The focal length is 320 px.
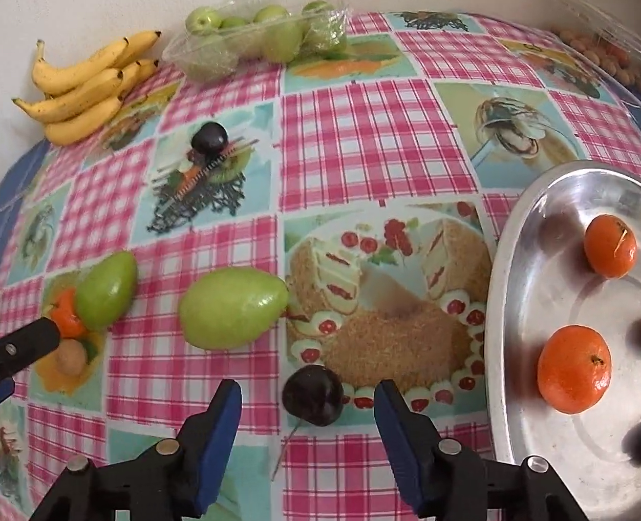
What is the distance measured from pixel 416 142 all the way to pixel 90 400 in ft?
0.949

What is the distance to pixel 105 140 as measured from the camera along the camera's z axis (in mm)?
297

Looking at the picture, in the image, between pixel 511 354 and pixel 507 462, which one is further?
pixel 511 354

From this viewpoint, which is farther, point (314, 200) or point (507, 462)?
point (314, 200)

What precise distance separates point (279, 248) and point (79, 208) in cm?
23.9

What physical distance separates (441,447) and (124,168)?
324 millimetres

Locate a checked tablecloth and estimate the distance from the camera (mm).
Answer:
(332, 124), 219 mm

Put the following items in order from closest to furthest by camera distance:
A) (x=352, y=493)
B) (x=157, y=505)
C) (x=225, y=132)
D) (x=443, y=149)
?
(x=157, y=505) < (x=352, y=493) < (x=443, y=149) < (x=225, y=132)

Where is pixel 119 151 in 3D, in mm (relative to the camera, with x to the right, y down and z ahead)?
(-210, -125, 272)

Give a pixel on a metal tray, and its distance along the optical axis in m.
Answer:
(511, 283), 0.120 m

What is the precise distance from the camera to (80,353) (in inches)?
6.47

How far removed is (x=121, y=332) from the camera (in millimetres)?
178

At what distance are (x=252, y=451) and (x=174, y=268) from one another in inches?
4.86

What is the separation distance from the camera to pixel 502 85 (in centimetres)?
21.6

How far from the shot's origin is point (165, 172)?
236 millimetres

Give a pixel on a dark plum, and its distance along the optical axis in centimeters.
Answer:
(210, 138), 21.3 centimeters

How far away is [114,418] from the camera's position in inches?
5.97

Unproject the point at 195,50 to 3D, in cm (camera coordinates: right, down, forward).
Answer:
(-11.1, -20.4, 23.2)

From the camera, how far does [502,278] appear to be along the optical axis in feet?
0.385

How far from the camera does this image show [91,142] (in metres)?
0.313
